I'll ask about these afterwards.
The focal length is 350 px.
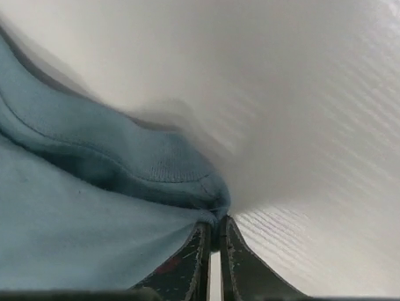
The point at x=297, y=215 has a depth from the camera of fourteen centimetres.
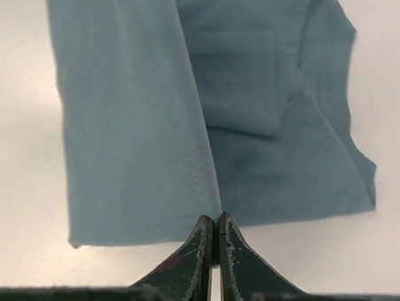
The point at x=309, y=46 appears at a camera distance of thirty-four centimetres.
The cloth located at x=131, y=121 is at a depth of thirty-one centimetres.
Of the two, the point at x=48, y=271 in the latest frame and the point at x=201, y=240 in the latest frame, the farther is the point at x=48, y=271 in the latest frame.
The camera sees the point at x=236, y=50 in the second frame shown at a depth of thirty-four centimetres.
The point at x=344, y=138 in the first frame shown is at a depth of twelve centimetres.
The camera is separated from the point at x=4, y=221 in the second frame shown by thirty-two centimetres.
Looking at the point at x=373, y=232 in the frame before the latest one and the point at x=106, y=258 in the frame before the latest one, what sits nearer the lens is the point at x=373, y=232 in the frame before the latest one.
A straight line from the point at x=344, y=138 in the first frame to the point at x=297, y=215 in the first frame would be four centimetres long.
